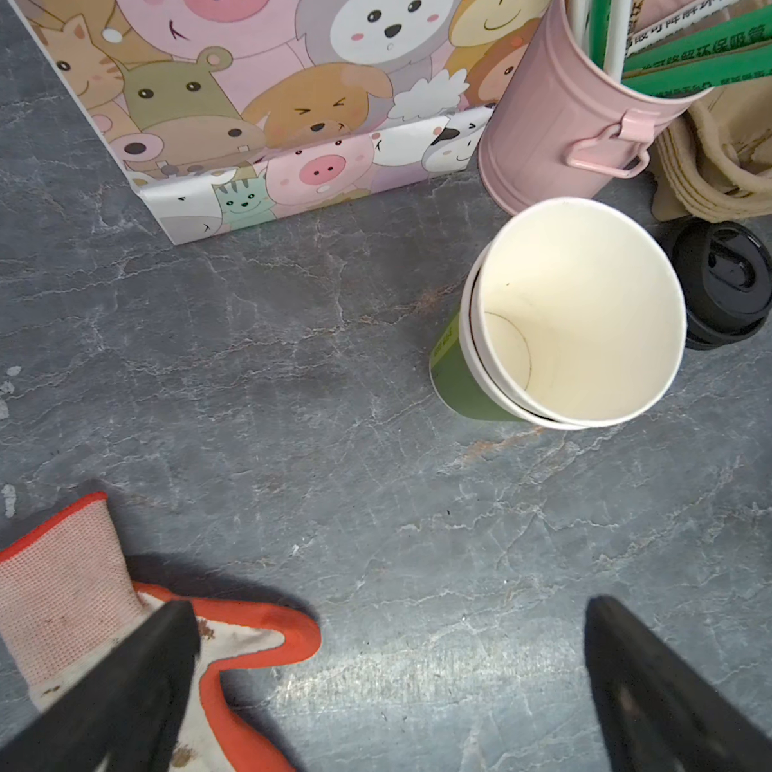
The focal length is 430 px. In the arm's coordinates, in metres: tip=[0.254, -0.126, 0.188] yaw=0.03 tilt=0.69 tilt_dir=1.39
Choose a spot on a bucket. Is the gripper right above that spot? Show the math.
Bucket: at (569, 130)
Where the gripper would land: (329, 530)
Gap right in the picture ≈ 0.121 m
Gap up in the picture ≈ 0.203 m
Picture right, in the arm's axes = (cos(yaw), sin(yaw)) = (cos(0.03), sin(0.03)) = (1.000, 0.030)
Picture up, in the arm's axes = (-sin(yaw), cos(yaw)) = (-0.030, 1.000)
Move = gap right × picture right + gap up × picture up = 0.121 × (1.000, 0.030) + 0.203 × (-0.030, 1.000) = (0.115, 0.207) m
New position = tip + move = (0.254, -0.126) + (0.115, 0.207) = (0.369, 0.081) m
Distance to move = √(0.115² + 0.207²) = 0.237 m
Lined up (within 0.02 m)? 0.237 ≥ 0.02, so no
